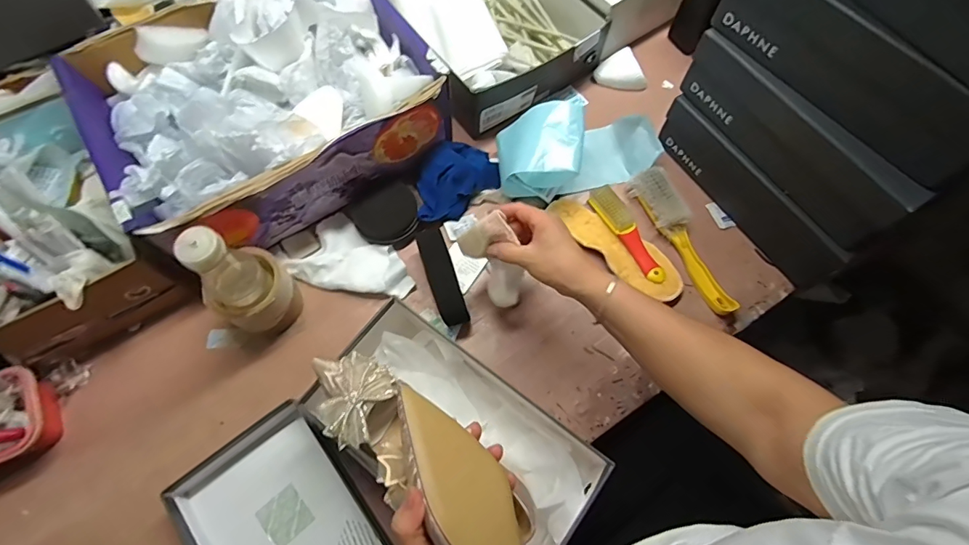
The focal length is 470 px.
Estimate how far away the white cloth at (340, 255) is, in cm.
63.1
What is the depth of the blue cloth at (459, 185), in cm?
66.4
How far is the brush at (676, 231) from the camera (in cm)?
63.8
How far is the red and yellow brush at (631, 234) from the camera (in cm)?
64.3
